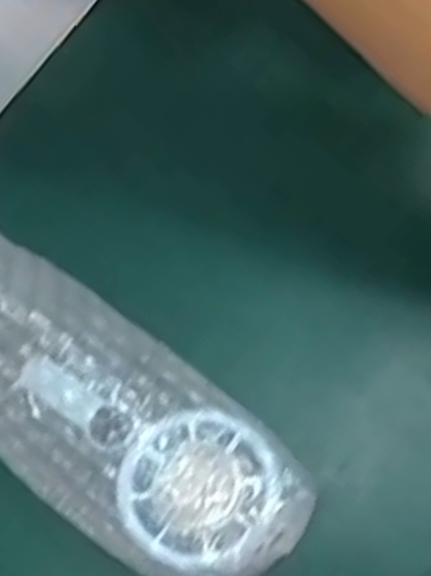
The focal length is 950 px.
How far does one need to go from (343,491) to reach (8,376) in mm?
155

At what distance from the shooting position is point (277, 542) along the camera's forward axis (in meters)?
0.300

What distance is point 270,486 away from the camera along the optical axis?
1.052 feet

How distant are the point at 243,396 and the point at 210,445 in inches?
3.25

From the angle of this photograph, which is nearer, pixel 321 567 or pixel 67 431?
pixel 67 431

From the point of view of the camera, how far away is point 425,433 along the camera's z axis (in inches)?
15.54

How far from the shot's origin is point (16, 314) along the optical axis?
33.0 centimetres

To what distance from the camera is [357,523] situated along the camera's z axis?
400 mm

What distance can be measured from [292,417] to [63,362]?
0.393ft

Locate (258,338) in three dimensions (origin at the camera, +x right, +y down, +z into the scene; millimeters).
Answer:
(18, 22, 412)

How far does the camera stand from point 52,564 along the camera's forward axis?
39.0 centimetres

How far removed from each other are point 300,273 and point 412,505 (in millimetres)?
111

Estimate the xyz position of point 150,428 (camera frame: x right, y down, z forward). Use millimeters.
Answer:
(-22, 48, 323)

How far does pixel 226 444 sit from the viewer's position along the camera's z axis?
1.079 feet

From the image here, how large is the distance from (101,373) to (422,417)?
14.7 cm

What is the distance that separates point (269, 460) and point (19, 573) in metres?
0.129

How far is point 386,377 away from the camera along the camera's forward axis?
400mm

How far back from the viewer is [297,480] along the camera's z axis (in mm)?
320

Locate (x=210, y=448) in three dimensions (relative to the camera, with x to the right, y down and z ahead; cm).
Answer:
(-0.2, 5.6, 32.8)
